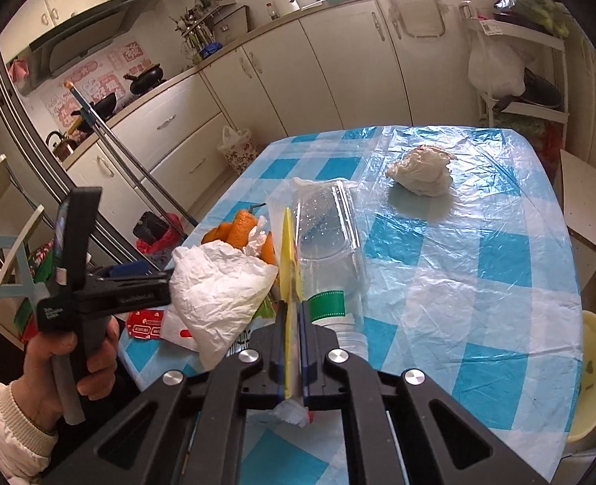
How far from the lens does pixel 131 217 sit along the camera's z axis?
102.5 centimetres

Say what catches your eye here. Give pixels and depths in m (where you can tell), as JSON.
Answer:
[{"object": "crumpled white bag", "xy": [219, 289], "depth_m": 0.171}, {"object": "yellow basin", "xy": [588, 372]}, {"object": "yellow plastic bag", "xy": [289, 246]}, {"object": "clear plastic bottle", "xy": [329, 246]}, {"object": "crumpled paper ball", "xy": [422, 171], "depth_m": 0.222}, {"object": "blue-checked cloth", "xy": [472, 285], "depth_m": 0.157}]

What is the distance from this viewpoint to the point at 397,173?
0.24m

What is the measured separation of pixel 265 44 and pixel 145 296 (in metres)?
1.28

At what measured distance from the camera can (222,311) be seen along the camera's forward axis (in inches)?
6.21

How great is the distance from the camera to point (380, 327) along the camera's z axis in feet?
0.56

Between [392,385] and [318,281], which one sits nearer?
[392,385]

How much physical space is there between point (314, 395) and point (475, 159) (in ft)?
1.06

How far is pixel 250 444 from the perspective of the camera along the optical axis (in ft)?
0.44

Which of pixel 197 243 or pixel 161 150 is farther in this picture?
pixel 161 150

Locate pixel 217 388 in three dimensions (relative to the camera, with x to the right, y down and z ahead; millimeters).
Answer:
(-24, 43, 60)

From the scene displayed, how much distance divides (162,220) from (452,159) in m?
0.95

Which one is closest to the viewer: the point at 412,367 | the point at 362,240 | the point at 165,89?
the point at 412,367

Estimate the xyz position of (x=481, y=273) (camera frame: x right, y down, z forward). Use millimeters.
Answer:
(152, 25, 158)

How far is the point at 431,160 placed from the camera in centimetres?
21.5

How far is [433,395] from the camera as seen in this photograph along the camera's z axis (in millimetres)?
55

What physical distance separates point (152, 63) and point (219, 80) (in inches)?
31.40

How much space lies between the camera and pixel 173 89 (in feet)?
3.50
